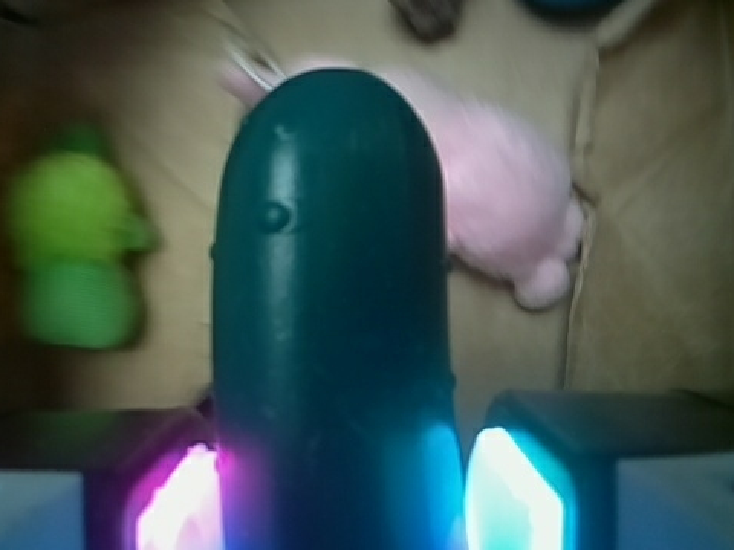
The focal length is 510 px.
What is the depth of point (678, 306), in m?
0.151
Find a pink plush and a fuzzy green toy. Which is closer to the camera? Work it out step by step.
Pink plush: at (514, 222), depth ≈ 12.6 cm
Fuzzy green toy: at (72, 219), depth ≈ 15.4 cm
Compare the depths: 12.6 < 15.4
Closer: pink plush
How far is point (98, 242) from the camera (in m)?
0.158
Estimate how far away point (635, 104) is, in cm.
14.9
